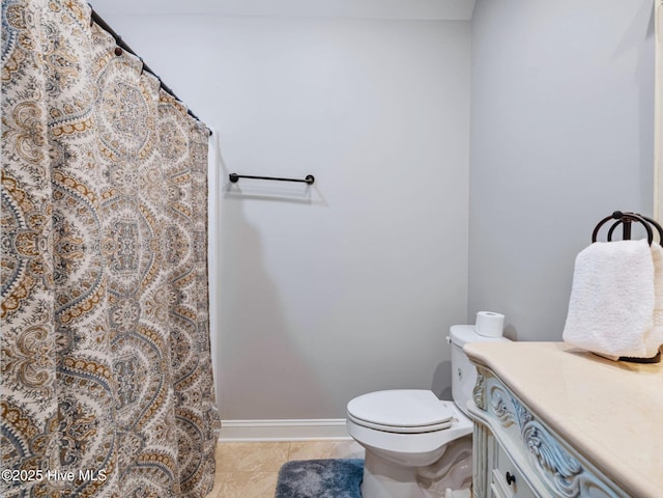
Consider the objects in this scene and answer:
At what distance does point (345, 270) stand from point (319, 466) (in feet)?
3.27

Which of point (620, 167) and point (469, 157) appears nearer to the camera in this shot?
point (620, 167)

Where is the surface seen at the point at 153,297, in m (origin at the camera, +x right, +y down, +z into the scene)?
(-0.56, 0.15, 0.94)

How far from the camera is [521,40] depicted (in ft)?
4.05

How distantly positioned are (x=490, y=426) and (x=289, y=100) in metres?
1.68

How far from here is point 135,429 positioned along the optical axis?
0.88 m

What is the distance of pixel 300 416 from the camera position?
1719mm

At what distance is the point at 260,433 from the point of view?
171cm

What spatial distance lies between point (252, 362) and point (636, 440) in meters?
1.61

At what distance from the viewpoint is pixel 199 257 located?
4.34ft

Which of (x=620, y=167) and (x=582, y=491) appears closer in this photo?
(x=582, y=491)

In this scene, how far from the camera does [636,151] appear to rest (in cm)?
79

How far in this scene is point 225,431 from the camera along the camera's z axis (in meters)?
1.71

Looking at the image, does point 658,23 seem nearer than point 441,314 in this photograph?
Yes

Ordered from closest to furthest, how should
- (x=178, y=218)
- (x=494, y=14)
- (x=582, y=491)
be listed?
(x=582, y=491), (x=178, y=218), (x=494, y=14)

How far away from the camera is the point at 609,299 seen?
0.67 metres

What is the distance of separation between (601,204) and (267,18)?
1778 millimetres

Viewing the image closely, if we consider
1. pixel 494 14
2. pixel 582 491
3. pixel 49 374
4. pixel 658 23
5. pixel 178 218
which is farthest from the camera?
pixel 494 14

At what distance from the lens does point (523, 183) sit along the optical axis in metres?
1.22

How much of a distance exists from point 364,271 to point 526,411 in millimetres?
1174

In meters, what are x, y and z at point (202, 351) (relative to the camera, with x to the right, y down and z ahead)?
(-0.59, 0.47, 1.37)

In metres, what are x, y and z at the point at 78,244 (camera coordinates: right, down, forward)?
(-0.57, -0.01, 0.67)

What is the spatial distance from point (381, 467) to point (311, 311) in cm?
78
